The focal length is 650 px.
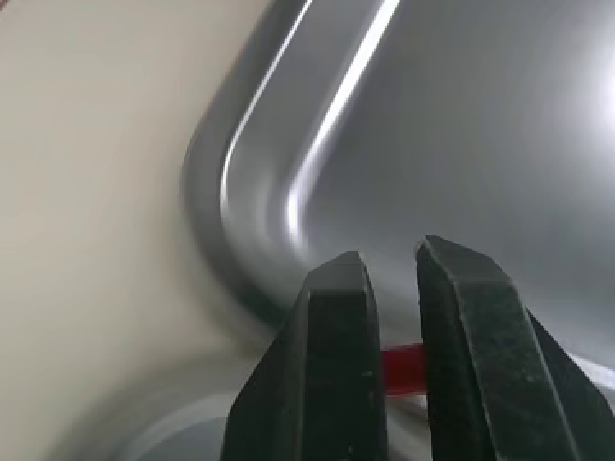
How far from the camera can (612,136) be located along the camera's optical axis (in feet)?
0.600

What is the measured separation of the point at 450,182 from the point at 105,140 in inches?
4.05

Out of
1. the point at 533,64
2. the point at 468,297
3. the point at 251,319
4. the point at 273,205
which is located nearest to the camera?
the point at 468,297

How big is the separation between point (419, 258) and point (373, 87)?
11.5 cm

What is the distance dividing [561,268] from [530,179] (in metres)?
0.027

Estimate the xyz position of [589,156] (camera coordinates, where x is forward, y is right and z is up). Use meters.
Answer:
(0.181, 0.081, 0.021)

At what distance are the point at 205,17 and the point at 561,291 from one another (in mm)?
139

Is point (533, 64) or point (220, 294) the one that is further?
point (533, 64)

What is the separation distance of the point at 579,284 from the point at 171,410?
4.25 inches

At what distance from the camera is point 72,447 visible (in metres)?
0.152

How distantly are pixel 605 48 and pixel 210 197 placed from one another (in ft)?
0.432

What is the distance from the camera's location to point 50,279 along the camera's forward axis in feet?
0.584

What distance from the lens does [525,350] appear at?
0.067 m

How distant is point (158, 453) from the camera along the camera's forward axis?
156 mm

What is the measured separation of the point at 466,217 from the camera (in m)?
0.177

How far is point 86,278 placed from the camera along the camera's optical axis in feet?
0.580

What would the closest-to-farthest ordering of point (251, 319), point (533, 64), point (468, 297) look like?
point (468, 297)
point (251, 319)
point (533, 64)

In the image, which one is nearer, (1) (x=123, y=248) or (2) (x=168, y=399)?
(2) (x=168, y=399)

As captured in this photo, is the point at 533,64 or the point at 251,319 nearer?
the point at 251,319

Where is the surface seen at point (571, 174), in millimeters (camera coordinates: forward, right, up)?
(179, 75, 16)

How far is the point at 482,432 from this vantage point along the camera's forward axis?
0.060 m

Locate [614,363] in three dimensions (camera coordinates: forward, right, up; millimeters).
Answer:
(157, 76, -33)

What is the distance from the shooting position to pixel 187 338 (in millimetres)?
162
